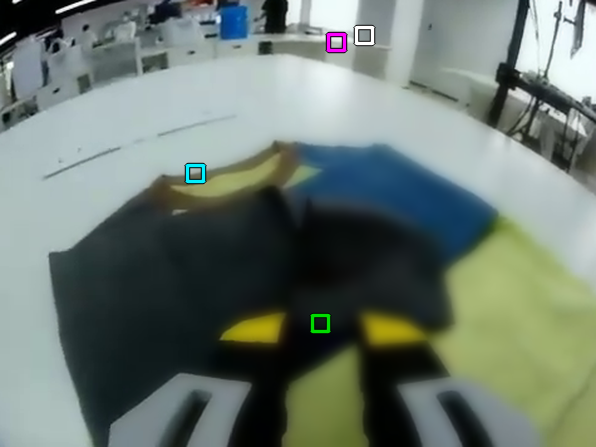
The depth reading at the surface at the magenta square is 92 inches.
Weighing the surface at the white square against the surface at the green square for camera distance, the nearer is the surface at the green square.
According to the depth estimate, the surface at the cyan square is 9 inches from the camera.
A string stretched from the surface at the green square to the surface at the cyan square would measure 7 inches.
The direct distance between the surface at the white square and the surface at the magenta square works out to 62 inches.
